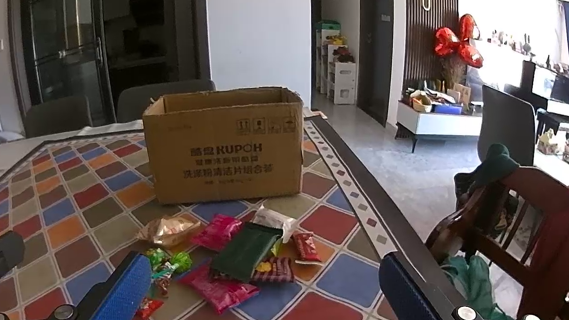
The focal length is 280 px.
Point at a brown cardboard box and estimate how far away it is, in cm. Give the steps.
Position in the image: (214, 145)
Edges: (148, 151), (301, 139)
Apparent size = sqrt((301 - 148)^2 + (151 - 139)^2) = 153 px
True size: about 22.4 cm
Distance from the camera = focal length * true size / apparent size = 280 * 22.4 / 153 = 41.0 cm
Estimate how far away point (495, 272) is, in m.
0.882
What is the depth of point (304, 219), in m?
0.396
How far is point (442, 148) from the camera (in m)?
2.395
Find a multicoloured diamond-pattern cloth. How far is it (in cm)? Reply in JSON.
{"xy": [78, 200], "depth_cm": 44.8}
